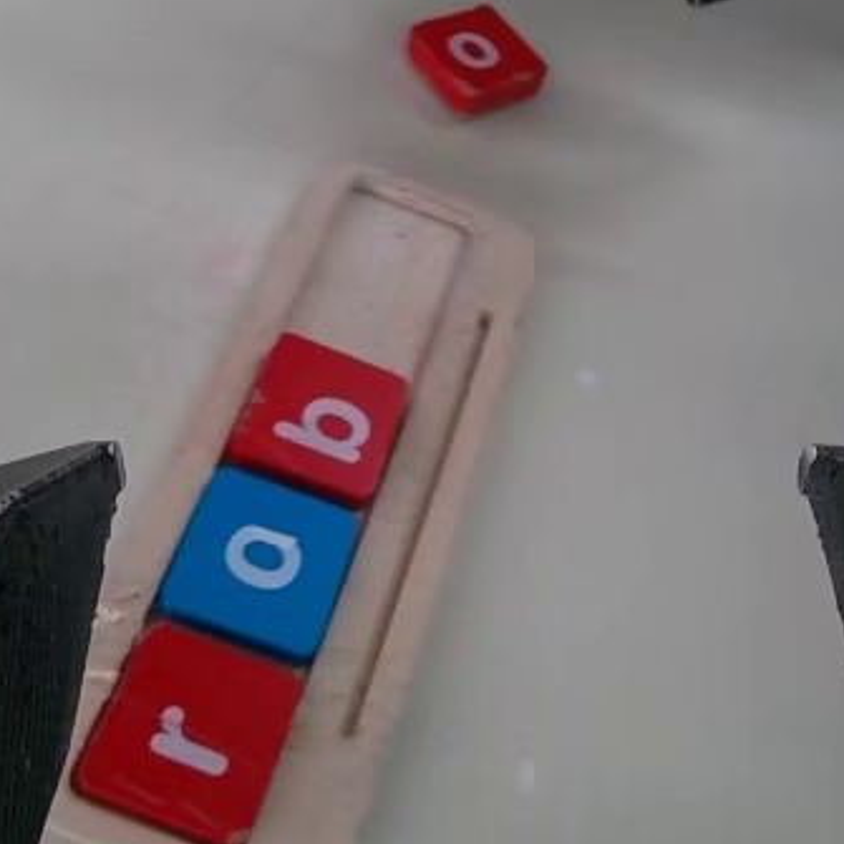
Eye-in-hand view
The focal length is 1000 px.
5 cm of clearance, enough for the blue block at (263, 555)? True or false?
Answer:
true
